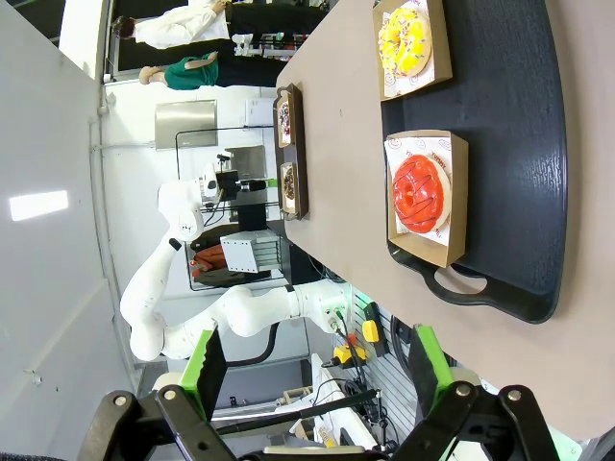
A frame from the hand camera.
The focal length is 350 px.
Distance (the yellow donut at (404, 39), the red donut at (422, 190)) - 0.186 meters
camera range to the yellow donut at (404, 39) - 0.363 meters
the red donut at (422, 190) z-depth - 0.377 meters
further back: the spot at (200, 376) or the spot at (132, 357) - the spot at (132, 357)
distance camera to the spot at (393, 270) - 0.548 meters
